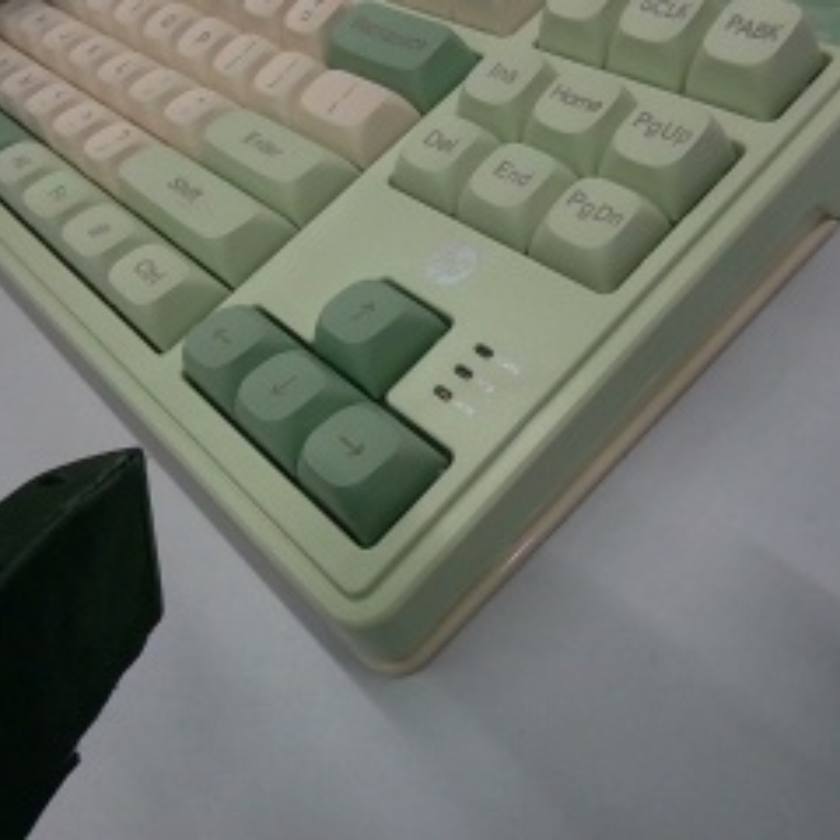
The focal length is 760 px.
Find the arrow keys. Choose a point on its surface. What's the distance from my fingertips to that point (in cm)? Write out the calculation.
Where the fingertips would meet: pixel (513, 478), depth ~ 11.2 cm
Arrow keys: pixel (320, 393), depth ~ 12.1 cm
Forward = object depth - fingertip depth = 12.1 - 11.2 = 0.9 cm
Right of the fingertips ~ -3.0 cm
Down from the fingertips ~ -1.3 cm
Straight-line distance = sqrt(forward**2 + right**2 + down**2) = sqrt(0.9**2 + (-3.0)**2 + (-1.3)**2) = 3.4 cm
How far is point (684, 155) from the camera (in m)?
0.126
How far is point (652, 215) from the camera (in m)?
0.126
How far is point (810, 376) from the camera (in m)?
0.137
